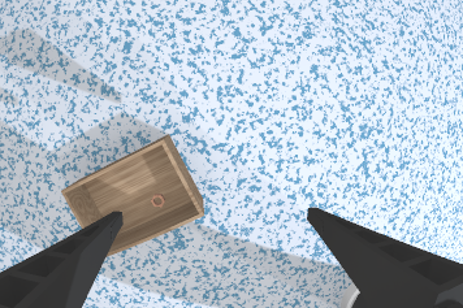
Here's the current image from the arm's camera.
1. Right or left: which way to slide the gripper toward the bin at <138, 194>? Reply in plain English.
Left for the bin.
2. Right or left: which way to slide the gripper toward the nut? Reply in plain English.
Left for the nut.
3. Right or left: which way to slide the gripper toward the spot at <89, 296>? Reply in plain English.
Left for the spot at <89, 296>.
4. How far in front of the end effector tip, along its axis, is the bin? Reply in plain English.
14.4 cm forward.
